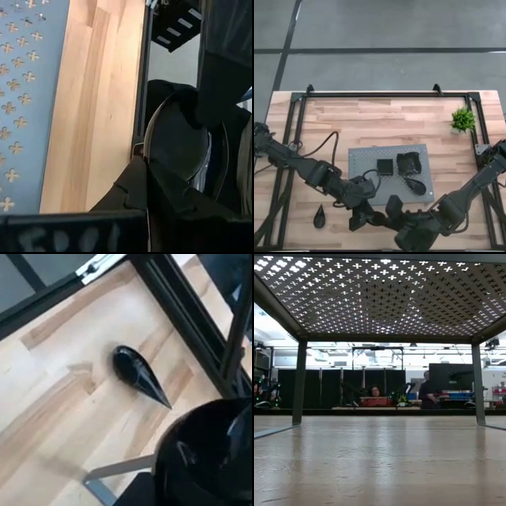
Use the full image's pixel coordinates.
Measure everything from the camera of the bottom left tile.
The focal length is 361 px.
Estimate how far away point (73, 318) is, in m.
0.399
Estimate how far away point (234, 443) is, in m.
0.140
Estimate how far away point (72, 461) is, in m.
0.351
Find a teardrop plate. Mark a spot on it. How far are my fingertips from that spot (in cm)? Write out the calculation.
Where the fingertips would meet: pixel (169, 492), depth ~ 10.9 cm
Teardrop plate: pixel (138, 373), depth ~ 42.9 cm
Forward = object depth - fingertip depth = 42.9 - 10.9 = 32.0 cm
Right of the fingertips ~ -0.5 cm
Down from the fingertips ~ -8.6 cm
Total distance = sqrt(forward**2 + right**2 + down**2) = sqrt(32.0**2 + (-0.5)**2 + (-8.6)**2) = 33.1 cm
